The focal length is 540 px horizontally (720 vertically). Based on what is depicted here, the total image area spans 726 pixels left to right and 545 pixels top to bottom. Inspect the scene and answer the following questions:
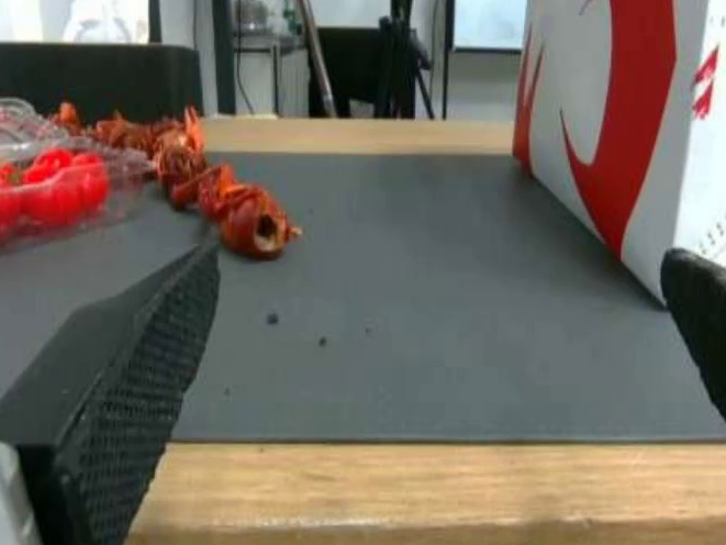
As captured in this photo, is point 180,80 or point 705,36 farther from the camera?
point 180,80

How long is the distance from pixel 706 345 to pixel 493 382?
0.319 feet

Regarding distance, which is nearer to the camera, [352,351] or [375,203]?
[352,351]

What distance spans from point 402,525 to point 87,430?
92 mm

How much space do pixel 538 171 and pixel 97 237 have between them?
0.316 metres

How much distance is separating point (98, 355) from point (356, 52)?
9.024 ft

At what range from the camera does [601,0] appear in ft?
0.937

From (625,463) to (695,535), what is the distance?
0.023 meters

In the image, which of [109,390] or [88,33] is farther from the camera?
[88,33]

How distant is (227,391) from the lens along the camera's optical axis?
0.642 feet

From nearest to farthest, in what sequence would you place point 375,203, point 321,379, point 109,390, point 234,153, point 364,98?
1. point 109,390
2. point 321,379
3. point 375,203
4. point 234,153
5. point 364,98

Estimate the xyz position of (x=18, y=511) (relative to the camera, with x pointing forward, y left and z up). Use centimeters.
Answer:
(6.9, 4.2, -2.2)

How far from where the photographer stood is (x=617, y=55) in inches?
10.66

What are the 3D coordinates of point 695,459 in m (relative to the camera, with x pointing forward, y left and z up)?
(0.157, -0.101, -0.043)

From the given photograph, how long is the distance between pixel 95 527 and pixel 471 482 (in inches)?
4.17

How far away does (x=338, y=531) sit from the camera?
147mm

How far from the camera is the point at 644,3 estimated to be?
0.804 ft

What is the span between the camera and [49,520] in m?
0.074

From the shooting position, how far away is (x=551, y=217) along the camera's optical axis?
356 mm

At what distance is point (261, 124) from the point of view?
71.4cm

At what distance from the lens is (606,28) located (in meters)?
0.281

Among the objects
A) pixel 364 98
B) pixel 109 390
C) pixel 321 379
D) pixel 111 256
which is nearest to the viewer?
pixel 109 390

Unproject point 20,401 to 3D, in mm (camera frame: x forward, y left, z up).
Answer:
(78, 48, -14)
